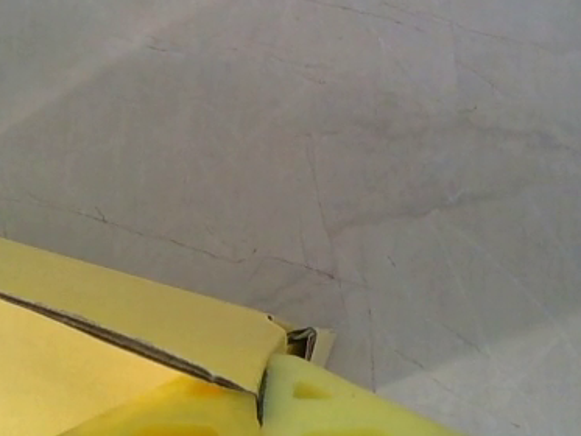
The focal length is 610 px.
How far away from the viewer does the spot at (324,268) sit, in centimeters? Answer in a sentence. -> The spot at (324,268) sits 23.9 centimeters from the camera.
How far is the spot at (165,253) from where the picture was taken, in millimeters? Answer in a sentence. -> From where the picture was taken, the spot at (165,253) is about 246 millimeters away.
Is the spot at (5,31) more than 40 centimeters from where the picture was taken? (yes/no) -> No.
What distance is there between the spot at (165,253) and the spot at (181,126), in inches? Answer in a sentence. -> distance from the spot at (165,253) to the spot at (181,126) is roughly 2.1 inches
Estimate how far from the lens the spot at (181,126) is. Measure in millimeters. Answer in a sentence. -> The camera sees the spot at (181,126) at a depth of 257 millimeters.
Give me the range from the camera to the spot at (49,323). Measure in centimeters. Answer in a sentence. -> The estimated depth of the spot at (49,323) from the camera is 9.4 centimeters.
